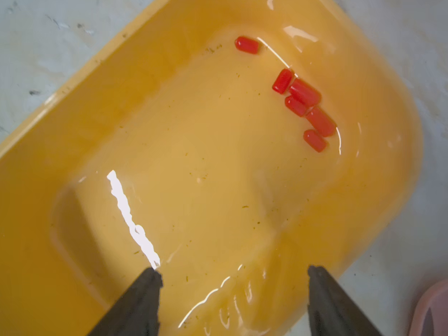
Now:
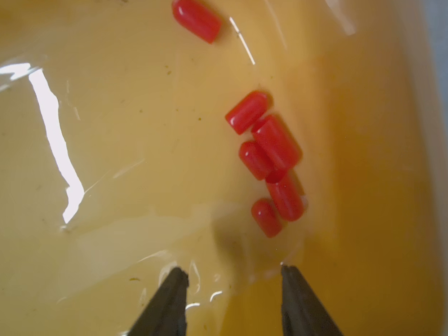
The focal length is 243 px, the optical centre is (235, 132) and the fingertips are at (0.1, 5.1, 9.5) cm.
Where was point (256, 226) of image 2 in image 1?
[309, 147]
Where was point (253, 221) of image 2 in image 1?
[306, 144]
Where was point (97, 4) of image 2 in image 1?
[202, 56]
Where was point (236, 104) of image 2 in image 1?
[276, 79]
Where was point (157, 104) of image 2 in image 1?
[234, 89]
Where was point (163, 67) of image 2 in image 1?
[235, 74]
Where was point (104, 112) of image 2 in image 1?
[210, 101]
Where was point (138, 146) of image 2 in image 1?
[230, 114]
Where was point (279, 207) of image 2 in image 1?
[319, 130]
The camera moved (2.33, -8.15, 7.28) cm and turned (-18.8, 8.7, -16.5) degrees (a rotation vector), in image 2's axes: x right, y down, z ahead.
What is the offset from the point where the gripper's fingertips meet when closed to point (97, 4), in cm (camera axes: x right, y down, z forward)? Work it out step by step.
In image 1: (202, 56)
Lens distortion: small
Corrected for the turn = (202, 56) rotated by (18.8, -8.7, 16.5) degrees = (195, -63)
Parallax in x = 195 - 97 = 98 px
Pixels from centre = 195 - 235 = -40 px
Depth = (focal length × move right - pixels from centre × move ahead) / parallax = (243 × 2.33 - (-40) × 7.28) / 98 = (566.19 - (-291.2)) / 98 = 857.39 / 98 = 8.7 cm
Right of the camera ≈ -5.0 cm
Down from the camera ≈ -4.3 cm
Offset = (right, down, depth) - fingertips = (-5.0, -4.3, 8.7) - (0.1, 5.1, 9.5) = (-5.1, -9.4, -0.8) cm
Is that point where the fingertips would close? no
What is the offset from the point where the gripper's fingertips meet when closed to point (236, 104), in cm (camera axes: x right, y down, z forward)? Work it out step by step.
In image 1: (276, 79)
Lens distortion: small
Corrected for the turn = (276, 79) rotated by (18.8, -8.7, 16.5) degrees = (269, -1)
Parallax in y = -1 - 104 = -105 px
Pixels from centre = -1 - 132 = -133 px
Depth = (focal length × move down - pixels from centre × move ahead) / parallax = (243 × (-8.15) - (-133) × 7.28) / (-105) = (-1980.45 - (-968.24)) / (-105) = -1012.21 / (-105) = 9.6 cm
Right of the camera = (x - centre x) × depth / focal length = (236 - 235) × 9.6 / 243 = 0.0 cm
Down from the camera = (y - centre y) × depth / focal length = (104 - 132) × 9.6 / 243 = -1.1 cm
Offset = (right, down, depth) - fingertips = (0.0, -1.1, 9.6) - (0.1, 5.1, 9.5) = (-0.1, -6.2, 0.1) cm
Is that point where the fingertips would close? no
